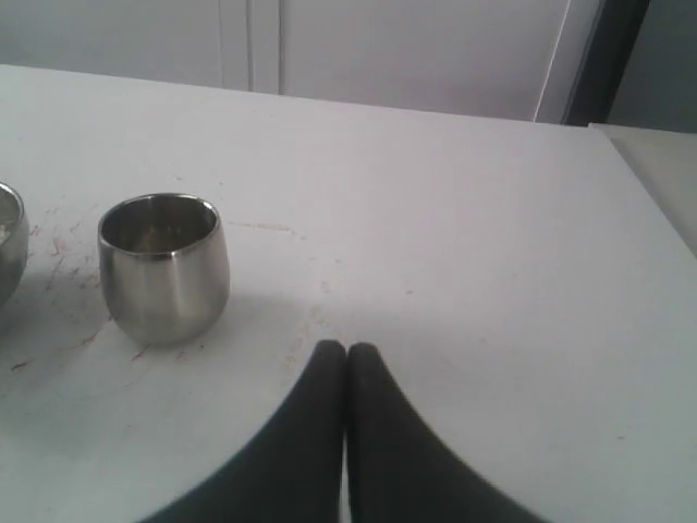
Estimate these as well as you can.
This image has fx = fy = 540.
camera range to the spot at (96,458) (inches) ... 11.4
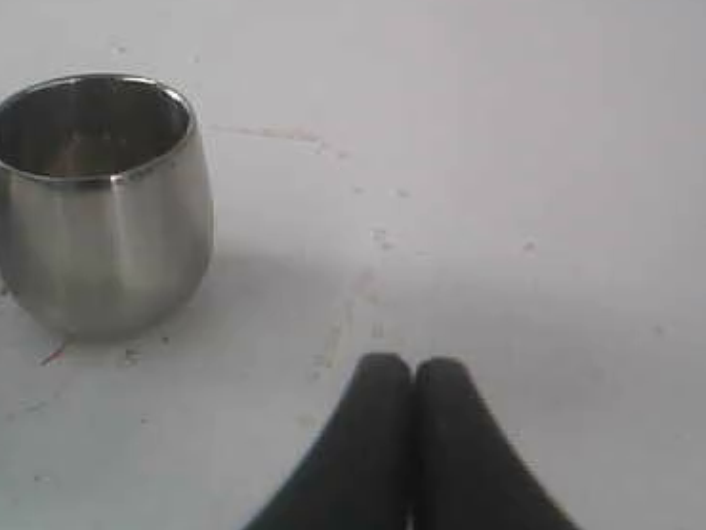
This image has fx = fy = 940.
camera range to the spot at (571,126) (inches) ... 19.6
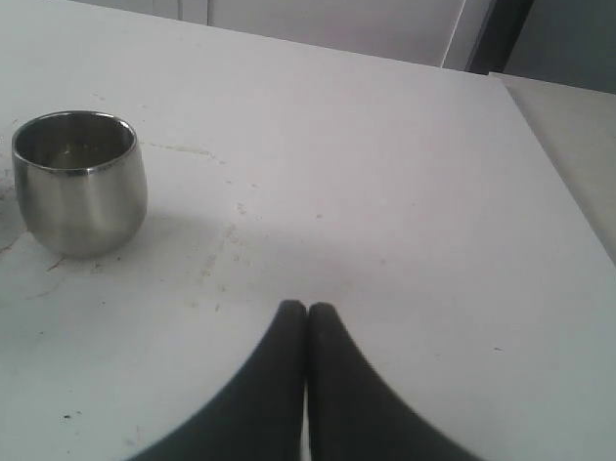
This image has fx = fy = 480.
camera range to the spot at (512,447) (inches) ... 11.3
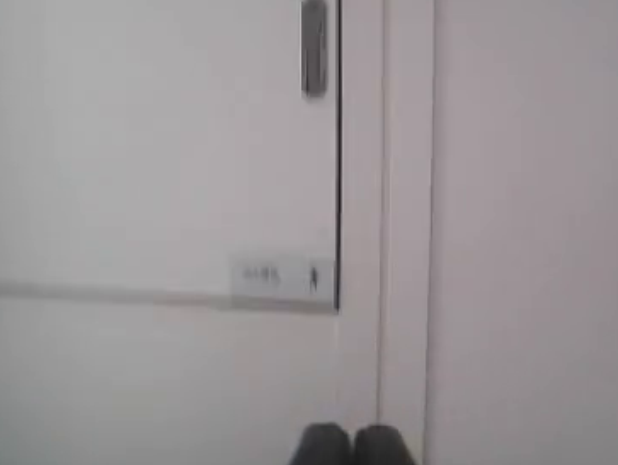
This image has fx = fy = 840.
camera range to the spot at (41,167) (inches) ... 39.0
